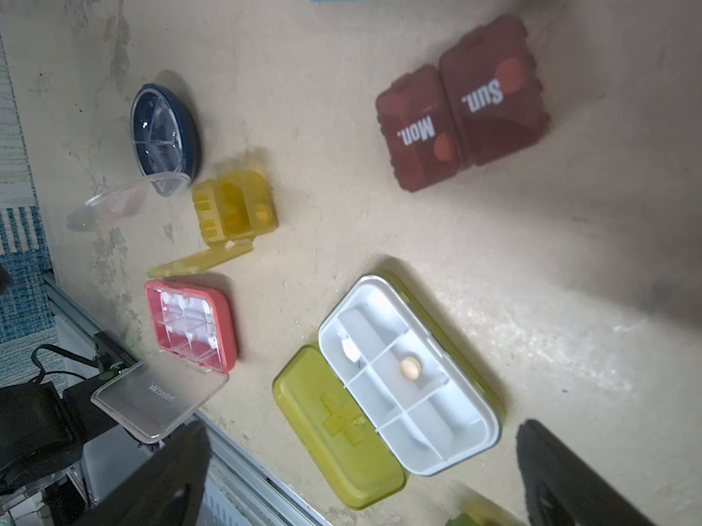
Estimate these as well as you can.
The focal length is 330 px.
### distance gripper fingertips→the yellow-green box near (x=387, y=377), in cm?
About 7.7cm.

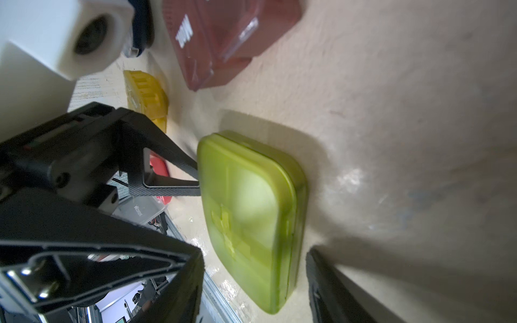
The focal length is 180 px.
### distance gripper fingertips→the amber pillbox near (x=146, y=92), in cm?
About 16.1cm.

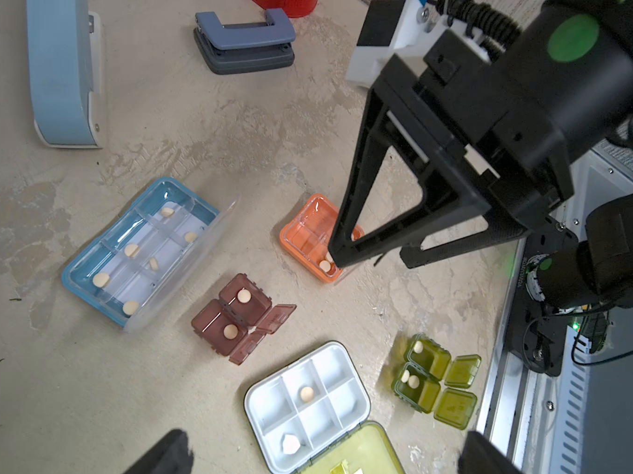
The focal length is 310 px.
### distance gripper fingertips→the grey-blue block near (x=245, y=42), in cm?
About 37.4cm.

